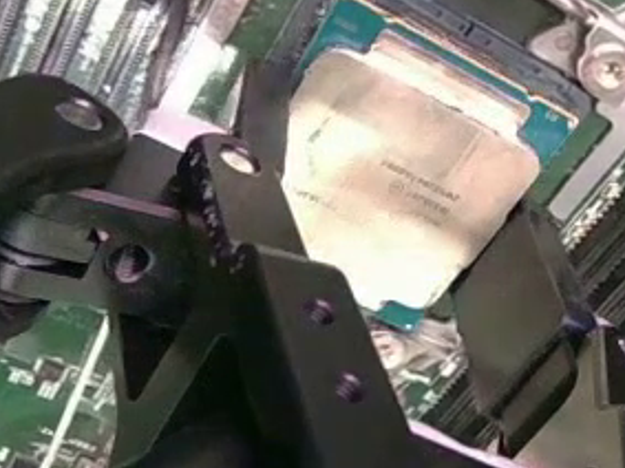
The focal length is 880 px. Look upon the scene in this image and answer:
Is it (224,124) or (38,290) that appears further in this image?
(224,124)

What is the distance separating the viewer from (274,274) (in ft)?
0.30

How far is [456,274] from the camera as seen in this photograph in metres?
0.16

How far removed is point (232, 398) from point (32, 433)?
0.12 m

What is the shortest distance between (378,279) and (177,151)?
0.172 ft

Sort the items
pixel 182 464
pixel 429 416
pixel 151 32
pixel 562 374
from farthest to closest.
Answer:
1. pixel 429 416
2. pixel 151 32
3. pixel 562 374
4. pixel 182 464

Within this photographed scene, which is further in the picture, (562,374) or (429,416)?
(429,416)

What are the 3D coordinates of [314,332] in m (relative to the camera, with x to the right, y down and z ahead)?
(0.000, 0.010, 0.086)

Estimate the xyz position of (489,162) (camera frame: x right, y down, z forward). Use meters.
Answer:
(0.030, -0.012, 0.146)

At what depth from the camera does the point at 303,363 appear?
3.19 inches

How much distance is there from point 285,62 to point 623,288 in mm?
82

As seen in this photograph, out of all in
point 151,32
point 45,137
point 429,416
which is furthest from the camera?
point 429,416

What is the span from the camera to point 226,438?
8.0cm

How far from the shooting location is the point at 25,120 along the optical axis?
10.3 centimetres

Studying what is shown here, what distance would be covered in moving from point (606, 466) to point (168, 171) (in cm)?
6.7

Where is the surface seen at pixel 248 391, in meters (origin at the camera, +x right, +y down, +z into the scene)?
(-0.006, 0.015, 0.085)

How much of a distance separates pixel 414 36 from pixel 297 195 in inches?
1.33

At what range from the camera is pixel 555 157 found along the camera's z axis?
0.16 metres

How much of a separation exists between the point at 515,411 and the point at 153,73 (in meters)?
0.08

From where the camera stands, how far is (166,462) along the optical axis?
0.07 meters

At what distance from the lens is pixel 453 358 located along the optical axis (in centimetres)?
18.3

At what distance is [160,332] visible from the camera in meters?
0.11

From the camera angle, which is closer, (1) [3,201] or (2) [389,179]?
(1) [3,201]
